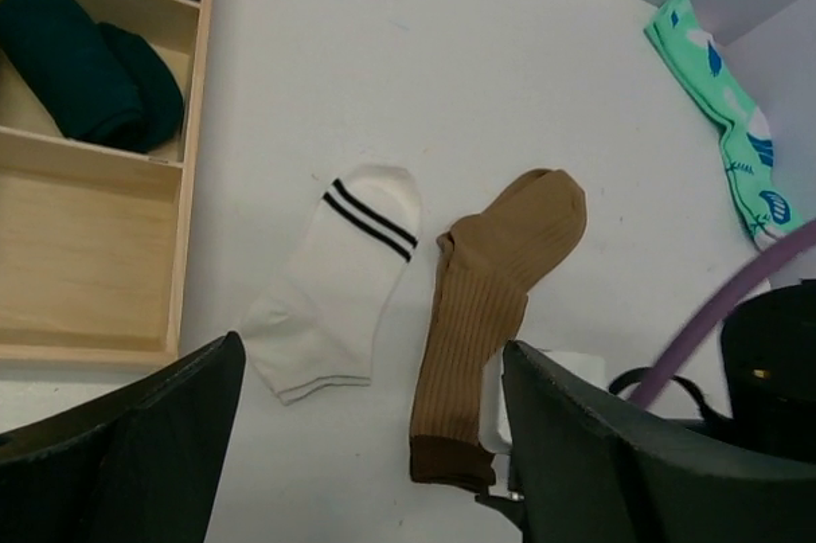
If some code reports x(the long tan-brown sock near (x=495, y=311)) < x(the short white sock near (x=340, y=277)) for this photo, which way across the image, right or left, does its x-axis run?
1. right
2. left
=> 2.
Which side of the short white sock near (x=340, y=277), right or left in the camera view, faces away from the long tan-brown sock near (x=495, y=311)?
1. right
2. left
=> 2.
